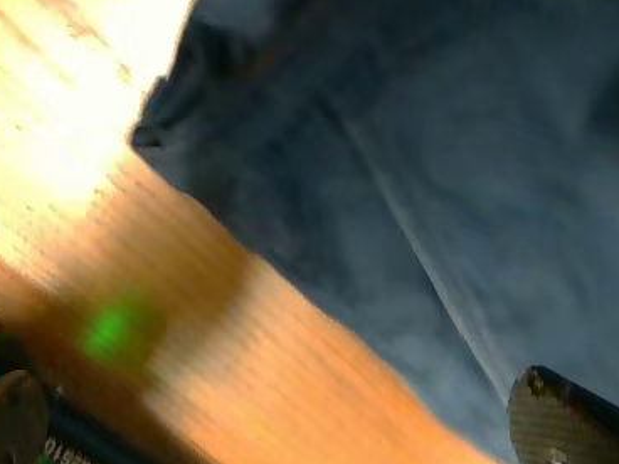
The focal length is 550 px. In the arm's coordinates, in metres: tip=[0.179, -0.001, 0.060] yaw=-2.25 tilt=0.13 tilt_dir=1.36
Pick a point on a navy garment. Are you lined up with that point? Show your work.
Navy garment: pixel (478, 113)
Spot straight below the gripper: (306, 193)
Gap right in the picture ≈ 0.044 m
Gap up in the picture ≈ 0.028 m
Picture right, in the arm's axes = (cos(yaw), sin(yaw)) = (cos(-2.25), sin(-2.25)) = (-0.628, -0.778)
Picture up, in the arm's axes = (-sin(yaw), cos(yaw)) = (0.778, -0.628)
Move = gap right × picture right + gap up × picture up = 0.044 × (-0.628, -0.778) + 0.028 × (0.778, -0.628) = (-0.006, -0.052) m
New position = tip + move = (0.179, -0.001) + (-0.006, -0.052) = (0.173, -0.053) m
Distance to move = √((-0.006)² + (-0.052)²) = 0.052 m
Lined up (within 0.02 m)? 0.052 ≥ 0.02, so no
